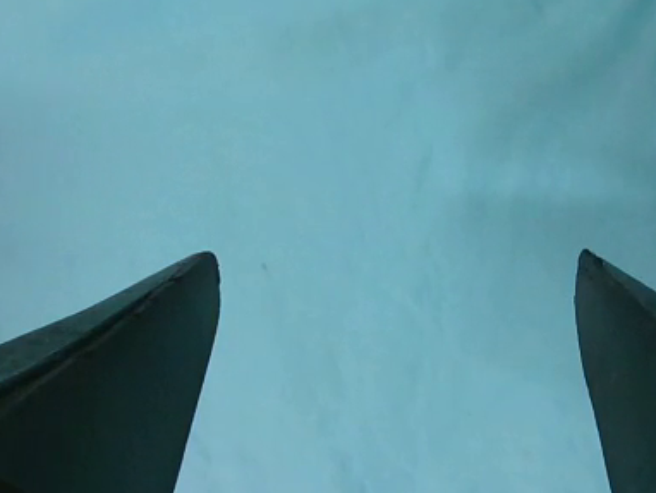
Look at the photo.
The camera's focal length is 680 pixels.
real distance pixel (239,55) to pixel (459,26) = 8.5 cm
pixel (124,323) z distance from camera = 10.9 cm
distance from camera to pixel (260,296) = 28.3 cm
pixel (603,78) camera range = 20.5 cm
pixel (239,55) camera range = 25.4 cm
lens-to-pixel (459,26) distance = 21.8 cm
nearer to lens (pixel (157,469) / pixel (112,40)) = pixel (157,469)
